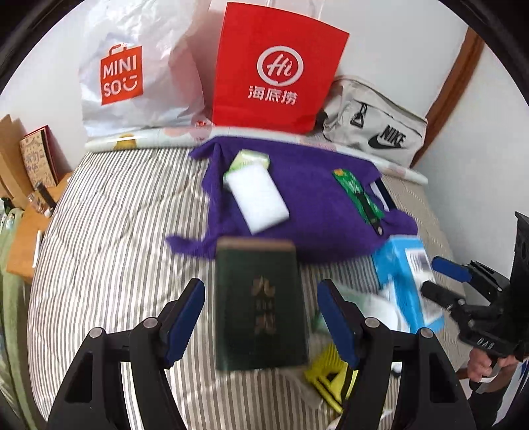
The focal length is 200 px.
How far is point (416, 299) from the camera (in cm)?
19.9
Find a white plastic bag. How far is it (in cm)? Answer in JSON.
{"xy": [138, 75], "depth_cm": 19.9}
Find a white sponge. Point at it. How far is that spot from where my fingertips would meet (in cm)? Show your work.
Where the fingertips would meet: pixel (260, 282), depth ≈ 13.1 cm
White sponge: pixel (258, 197), depth ≈ 23.6 cm
Ahead = object depth - fingertip depth = 23.6 - 13.1 = 10.5 cm
Right of the fingertips ≈ -0.3 cm
Down from the fingertips ≈ -7.2 cm
Straight-line distance = √(ahead² + right² + down²) = √(10.5² + (-0.3)² + (-7.2)²) = 12.7 cm
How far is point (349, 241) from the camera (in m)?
0.29
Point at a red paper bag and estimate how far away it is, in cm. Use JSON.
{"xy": [278, 59], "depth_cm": 26.5}
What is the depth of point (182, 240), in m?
0.21
